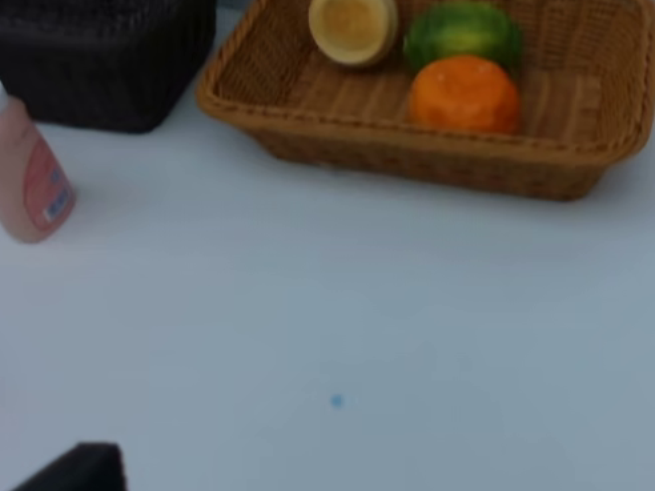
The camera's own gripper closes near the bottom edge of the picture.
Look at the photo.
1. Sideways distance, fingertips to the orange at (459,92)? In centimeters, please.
3.4 centimeters to the right
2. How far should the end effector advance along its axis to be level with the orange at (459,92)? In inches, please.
16.7 inches
